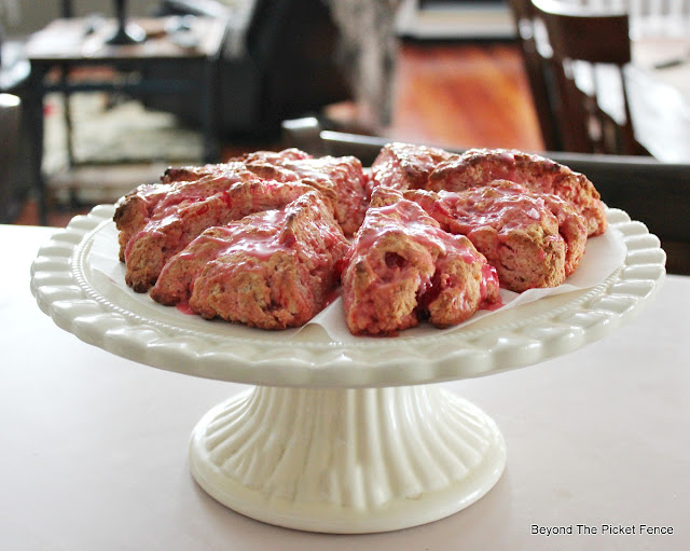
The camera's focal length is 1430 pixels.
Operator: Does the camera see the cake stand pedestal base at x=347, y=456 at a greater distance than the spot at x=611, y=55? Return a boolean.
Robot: false
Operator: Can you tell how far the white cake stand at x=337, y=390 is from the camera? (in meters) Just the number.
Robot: 0.676
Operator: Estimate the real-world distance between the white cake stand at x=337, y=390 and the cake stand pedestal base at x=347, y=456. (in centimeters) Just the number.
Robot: 3.1
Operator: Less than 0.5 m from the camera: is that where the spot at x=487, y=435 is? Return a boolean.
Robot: false
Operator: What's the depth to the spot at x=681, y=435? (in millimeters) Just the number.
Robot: 699
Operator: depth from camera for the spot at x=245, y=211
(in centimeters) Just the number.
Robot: 67.0
